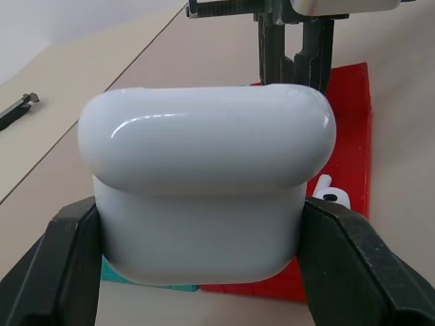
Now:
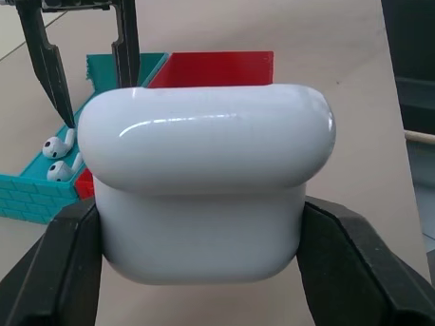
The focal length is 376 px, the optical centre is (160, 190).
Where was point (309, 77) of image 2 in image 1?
[417, 82]
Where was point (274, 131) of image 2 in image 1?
moved
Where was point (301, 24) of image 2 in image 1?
[392, 23]
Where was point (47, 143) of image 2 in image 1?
hidden
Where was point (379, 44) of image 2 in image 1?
out of view
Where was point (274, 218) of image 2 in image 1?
moved
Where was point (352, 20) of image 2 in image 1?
out of view
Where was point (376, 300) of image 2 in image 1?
on the gripper
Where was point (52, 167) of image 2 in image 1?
hidden
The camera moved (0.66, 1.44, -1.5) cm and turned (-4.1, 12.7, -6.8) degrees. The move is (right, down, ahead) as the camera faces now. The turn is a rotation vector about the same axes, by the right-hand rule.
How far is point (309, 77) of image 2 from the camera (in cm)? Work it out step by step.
Same point in image 1: (417, 82)
Lens distortion: too large to triangulate
Estimated depth ≈ 27.9 cm
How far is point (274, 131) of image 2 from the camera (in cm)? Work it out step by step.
Same point in image 1: it moved, so can't triangulate
Estimated depth ≈ 6.8 cm
